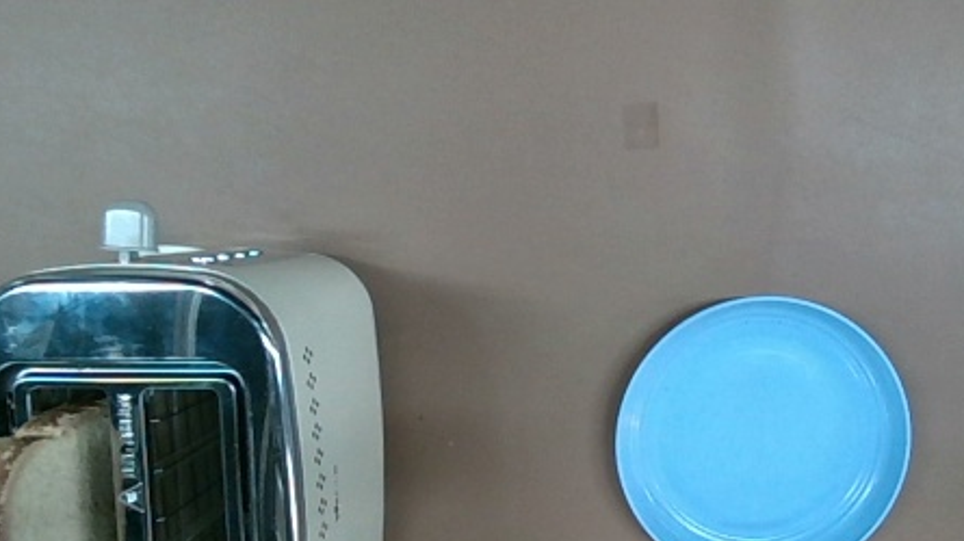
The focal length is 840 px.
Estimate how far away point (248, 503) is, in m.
0.396
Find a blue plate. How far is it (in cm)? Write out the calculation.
Location: (763, 418)
Edge pixels: (616, 440), (908, 440)
Size in the image = 908 - 616 = 292 px
Actual size ≈ 19.8 cm
Distance from the camera = focal length · actual size / size in the image = 840 · 19.8 / 292 = 57.0 cm
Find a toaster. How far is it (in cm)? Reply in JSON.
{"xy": [230, 362], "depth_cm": 38.4}
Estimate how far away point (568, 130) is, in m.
0.552
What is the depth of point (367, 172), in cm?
55.2
